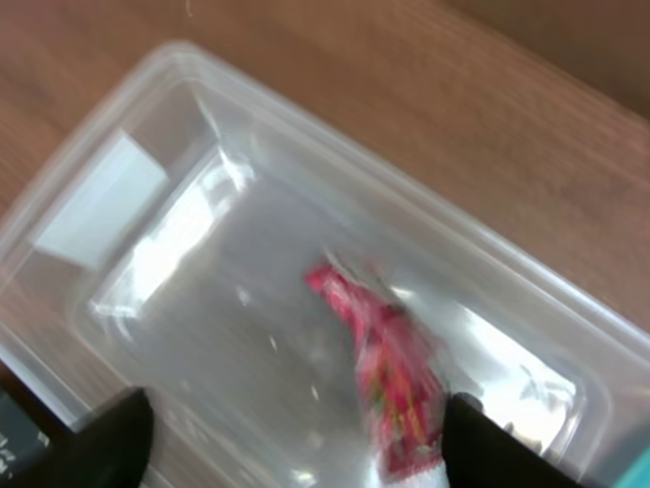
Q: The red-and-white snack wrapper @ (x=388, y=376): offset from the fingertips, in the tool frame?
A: 49 millimetres right, then 94 millimetres down, then 118 millimetres forward
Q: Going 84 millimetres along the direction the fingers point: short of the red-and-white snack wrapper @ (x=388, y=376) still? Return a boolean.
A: True
